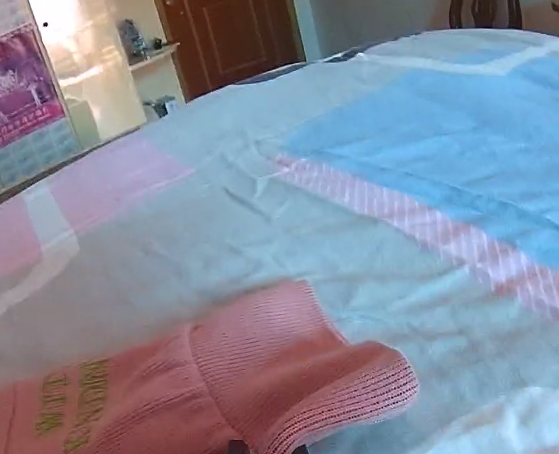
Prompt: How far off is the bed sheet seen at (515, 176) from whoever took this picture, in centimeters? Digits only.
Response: 27.7

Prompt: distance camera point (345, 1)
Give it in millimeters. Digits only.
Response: 2968

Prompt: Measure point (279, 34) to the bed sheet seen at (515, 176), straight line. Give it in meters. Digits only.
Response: 3.269

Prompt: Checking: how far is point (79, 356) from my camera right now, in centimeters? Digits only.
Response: 22.9

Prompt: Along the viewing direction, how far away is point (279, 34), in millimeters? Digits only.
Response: 3300

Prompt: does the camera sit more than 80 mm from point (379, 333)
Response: Yes

